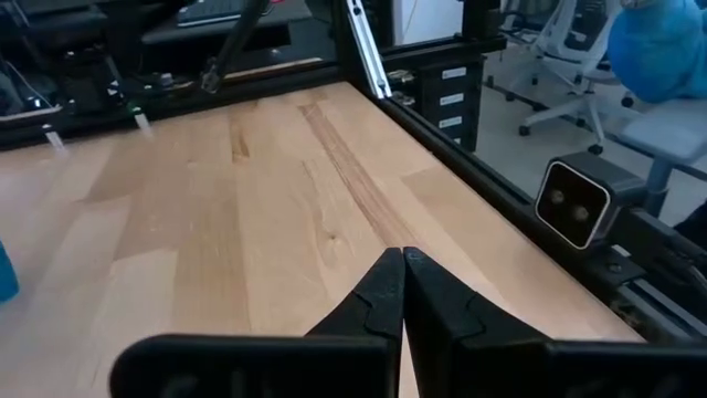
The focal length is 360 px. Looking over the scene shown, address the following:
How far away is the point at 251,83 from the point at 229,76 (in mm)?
50

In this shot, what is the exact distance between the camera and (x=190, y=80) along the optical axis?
561mm

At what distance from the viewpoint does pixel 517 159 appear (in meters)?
1.912

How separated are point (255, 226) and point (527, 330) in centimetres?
25.3

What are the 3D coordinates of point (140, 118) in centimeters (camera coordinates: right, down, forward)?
(-29.7, -11.4, 48.8)

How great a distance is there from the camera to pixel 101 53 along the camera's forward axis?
1.490 feet

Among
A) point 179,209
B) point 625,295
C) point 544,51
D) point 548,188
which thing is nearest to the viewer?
point 625,295

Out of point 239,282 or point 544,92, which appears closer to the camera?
point 239,282

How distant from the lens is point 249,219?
29.5cm

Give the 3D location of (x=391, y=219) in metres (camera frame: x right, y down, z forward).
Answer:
(0.027, 0.013, 0.278)

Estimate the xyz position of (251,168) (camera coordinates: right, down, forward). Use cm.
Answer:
(-10.9, -3.4, 36.8)

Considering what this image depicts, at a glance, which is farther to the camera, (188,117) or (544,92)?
(544,92)

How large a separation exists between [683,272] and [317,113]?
15.79 inches

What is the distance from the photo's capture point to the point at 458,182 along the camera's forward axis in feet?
1.022

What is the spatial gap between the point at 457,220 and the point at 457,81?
16.92 inches

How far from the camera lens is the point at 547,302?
204 millimetres

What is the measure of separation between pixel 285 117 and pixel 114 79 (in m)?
0.247

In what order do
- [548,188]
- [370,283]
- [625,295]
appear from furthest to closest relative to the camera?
[548,188]
[625,295]
[370,283]

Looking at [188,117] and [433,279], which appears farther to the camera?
[188,117]

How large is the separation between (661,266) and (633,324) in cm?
3.3

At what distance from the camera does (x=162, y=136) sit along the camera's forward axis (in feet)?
1.517

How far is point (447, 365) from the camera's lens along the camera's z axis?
6.3 cm

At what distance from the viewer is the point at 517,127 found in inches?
87.94
